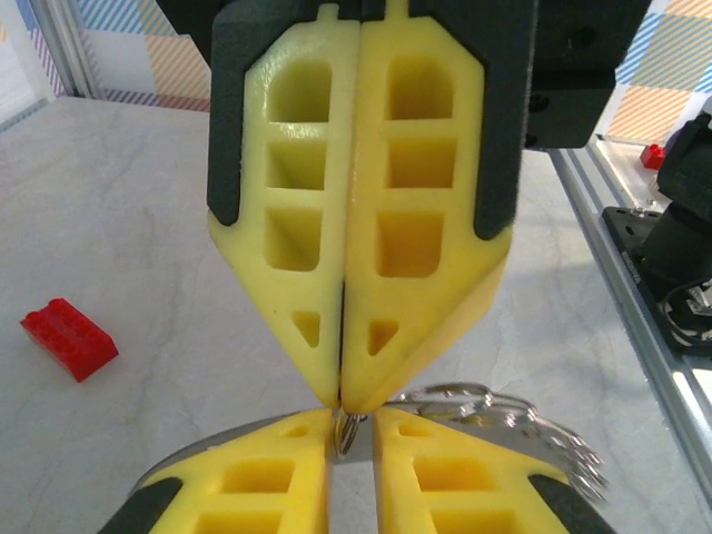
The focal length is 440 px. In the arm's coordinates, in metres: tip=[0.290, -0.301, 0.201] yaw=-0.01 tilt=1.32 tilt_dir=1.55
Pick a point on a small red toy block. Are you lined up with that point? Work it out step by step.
Small red toy block: at (60, 328)
Spot straight below the gripper: (353, 433)
Error right in the image ≈ -0.199 m
Error up in the image ≈ 0.157 m
Image right, in the arm's axes = (cos(yaw), sin(yaw)) = (cos(-0.01), sin(-0.01)) = (1.000, -0.010)
Image up, in the arm's axes = (-sin(yaw), cos(yaw)) = (0.010, 1.000)
Move = error right × image right + error up × image up = -0.199 × (1.000, -0.010) + 0.157 × (0.010, 1.000) = (-0.197, 0.159) m
Goal = tip + move = (0.290, -0.301) + (-0.197, 0.159) = (0.093, -0.142) m
Distance to move = √((-0.197)² + 0.159²) = 0.253 m
Lined up (within 0.02 m)? 0.253 ≥ 0.02, so no
